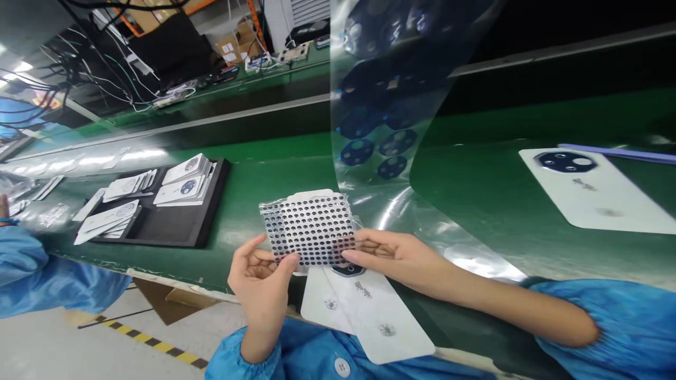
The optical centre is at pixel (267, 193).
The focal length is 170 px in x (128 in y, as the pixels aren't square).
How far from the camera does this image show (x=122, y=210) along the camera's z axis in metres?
0.476

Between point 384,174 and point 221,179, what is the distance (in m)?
0.346

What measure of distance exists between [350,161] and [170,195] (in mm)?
438

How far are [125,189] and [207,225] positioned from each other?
333 millimetres

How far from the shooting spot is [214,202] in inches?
15.34

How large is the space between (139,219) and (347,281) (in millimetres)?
527

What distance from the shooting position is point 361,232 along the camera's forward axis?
21.0 centimetres

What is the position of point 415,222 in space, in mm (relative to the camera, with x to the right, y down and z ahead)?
(230, 60, 261)

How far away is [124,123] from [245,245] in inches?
54.07

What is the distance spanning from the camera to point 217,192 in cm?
41.0

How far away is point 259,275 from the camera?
0.787 feet

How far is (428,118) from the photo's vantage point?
8.17 inches

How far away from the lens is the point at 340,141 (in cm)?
22.5

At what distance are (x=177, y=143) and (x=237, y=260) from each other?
1.258 m

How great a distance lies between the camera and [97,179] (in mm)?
691

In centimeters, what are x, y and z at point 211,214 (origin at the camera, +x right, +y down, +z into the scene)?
(-12.7, 6.4, 37.8)

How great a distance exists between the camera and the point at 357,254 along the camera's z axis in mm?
204

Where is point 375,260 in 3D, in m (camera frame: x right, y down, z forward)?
(0.123, 0.101, 0.191)
